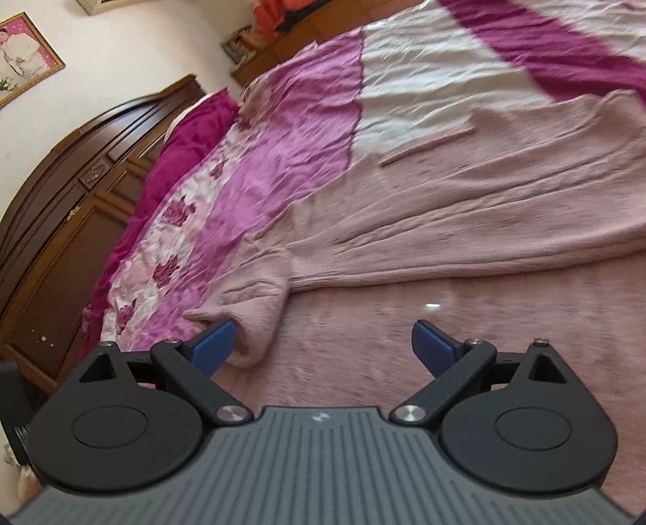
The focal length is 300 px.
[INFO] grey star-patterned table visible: No.
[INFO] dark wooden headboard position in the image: (69, 194)
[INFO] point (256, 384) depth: 24.7 cm.
